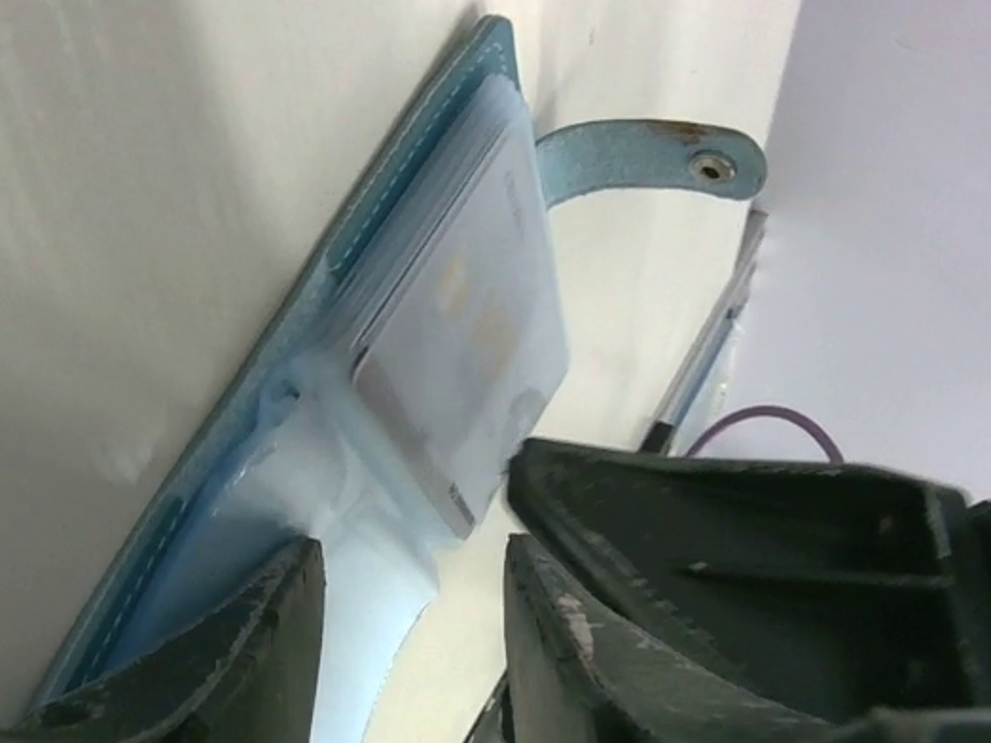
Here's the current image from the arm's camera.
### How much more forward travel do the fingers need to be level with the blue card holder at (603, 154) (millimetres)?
82 mm

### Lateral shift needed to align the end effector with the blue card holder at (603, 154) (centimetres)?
right 4.3 cm

